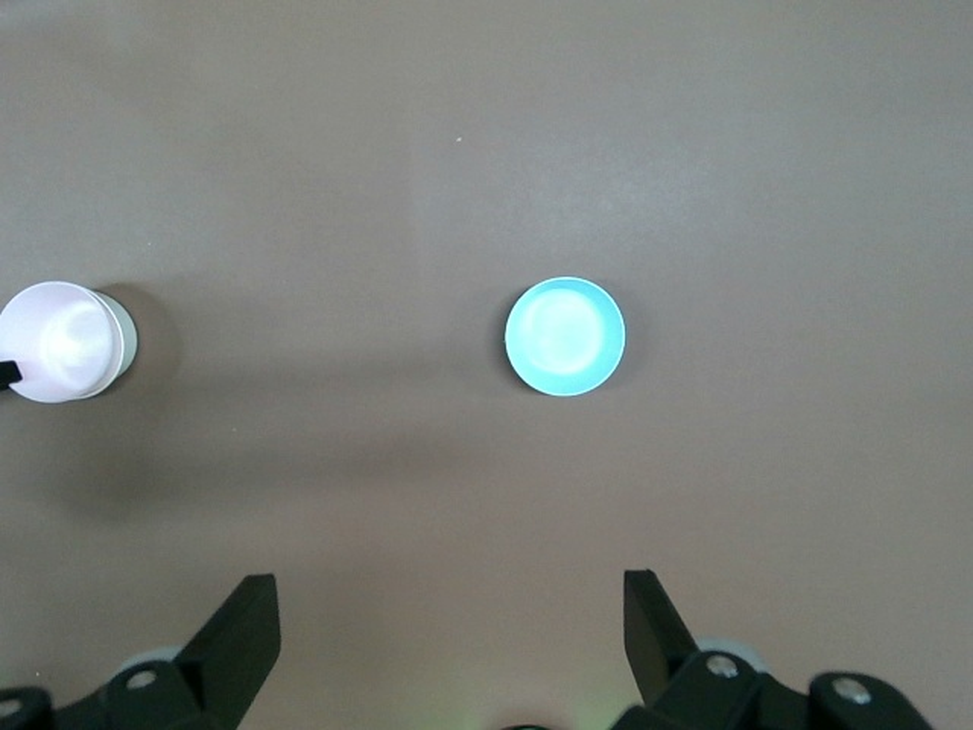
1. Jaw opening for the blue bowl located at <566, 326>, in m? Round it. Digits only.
0.12
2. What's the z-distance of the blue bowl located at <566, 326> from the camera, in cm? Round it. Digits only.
63
